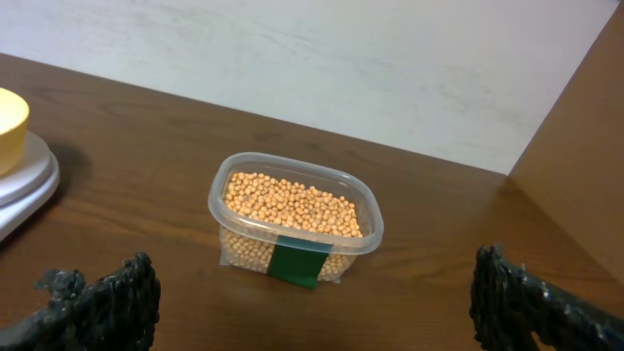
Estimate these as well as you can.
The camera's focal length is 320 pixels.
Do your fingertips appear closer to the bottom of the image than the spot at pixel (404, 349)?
nope
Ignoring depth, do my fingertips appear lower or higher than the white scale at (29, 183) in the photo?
lower
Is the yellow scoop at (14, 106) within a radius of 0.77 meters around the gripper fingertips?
yep
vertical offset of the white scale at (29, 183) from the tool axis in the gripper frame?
down: 0.044 meters
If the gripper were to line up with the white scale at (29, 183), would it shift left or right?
left
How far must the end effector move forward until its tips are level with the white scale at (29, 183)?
0.160 meters
